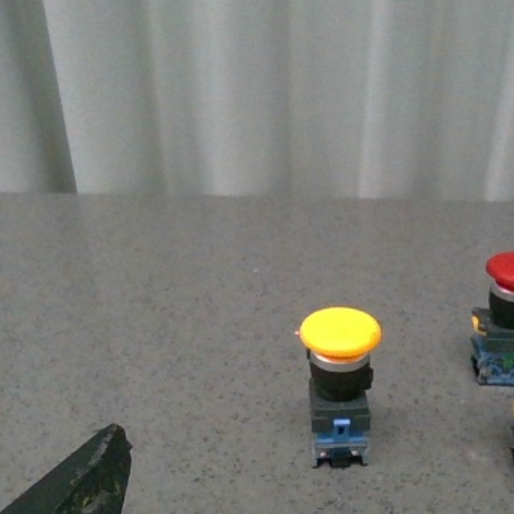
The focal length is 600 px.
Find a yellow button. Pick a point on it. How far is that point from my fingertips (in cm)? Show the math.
Where the fingertips would meet: pixel (368, 434), depth ≈ 10.2 cm
Yellow button: pixel (337, 333), depth ≈ 28.5 cm
Forward = object depth − fingertip depth = 28.5 − 10.2 = 18.3 cm
Right of the fingertips ≈ 0.2 cm
Down from the fingertips ≈ -1.0 cm
Straight-line distance = √(forward² + right² + down²) = √(18.3² + 0.2² + (-1.0)²) = 18.3 cm
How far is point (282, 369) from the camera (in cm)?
38.3
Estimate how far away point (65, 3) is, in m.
0.59
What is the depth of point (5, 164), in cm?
67.1
